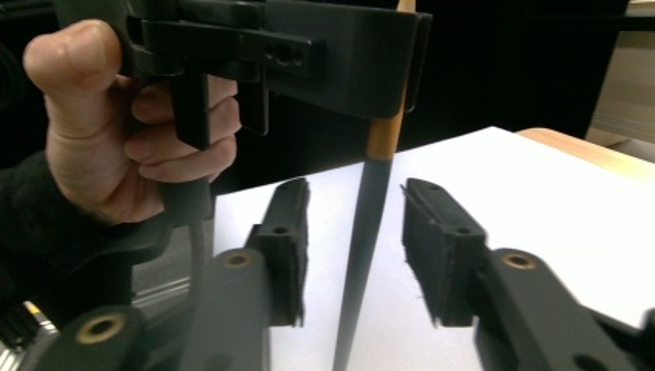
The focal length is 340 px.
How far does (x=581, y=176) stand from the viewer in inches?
16.44

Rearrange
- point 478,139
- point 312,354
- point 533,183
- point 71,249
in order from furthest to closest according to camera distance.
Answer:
point 478,139 > point 533,183 > point 312,354 > point 71,249

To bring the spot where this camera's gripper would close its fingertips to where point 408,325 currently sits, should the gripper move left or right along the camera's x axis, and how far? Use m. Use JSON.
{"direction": "right", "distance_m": 0.057}

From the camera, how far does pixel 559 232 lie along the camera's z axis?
33.8 centimetres

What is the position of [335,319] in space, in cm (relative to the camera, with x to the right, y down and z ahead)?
(0.8, 11.5, 28.6)

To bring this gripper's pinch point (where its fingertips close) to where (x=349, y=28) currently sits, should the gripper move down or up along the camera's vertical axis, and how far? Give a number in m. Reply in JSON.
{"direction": "up", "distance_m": 0.041}

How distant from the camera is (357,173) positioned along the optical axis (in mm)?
515

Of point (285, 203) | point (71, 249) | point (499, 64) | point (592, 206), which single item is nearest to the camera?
point (285, 203)

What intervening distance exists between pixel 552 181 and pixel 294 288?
1.466 ft

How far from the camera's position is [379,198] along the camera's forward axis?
9.4cm

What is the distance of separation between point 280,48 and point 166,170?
0.09m

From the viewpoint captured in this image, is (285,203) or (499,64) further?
(499,64)

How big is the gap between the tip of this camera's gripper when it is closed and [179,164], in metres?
0.09

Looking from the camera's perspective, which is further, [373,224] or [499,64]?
[499,64]

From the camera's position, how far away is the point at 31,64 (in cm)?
10.9

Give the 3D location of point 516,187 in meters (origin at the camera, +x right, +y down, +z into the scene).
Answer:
(0.238, 0.004, 0.419)

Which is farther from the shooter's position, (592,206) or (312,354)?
(592,206)

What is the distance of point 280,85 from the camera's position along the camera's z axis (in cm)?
9.7

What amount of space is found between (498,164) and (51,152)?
492 mm

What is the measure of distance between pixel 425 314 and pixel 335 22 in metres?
0.26

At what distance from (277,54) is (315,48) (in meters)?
0.01

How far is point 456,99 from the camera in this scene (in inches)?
50.52

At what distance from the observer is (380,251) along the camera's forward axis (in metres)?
0.35

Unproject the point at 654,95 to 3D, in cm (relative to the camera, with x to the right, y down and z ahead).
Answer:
(122.0, -33.4, 124.6)

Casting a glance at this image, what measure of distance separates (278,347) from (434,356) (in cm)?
12.1

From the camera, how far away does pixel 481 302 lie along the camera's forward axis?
70mm

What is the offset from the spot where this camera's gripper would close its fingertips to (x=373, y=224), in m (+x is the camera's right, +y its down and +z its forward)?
(0.005, 0.005, -0.012)
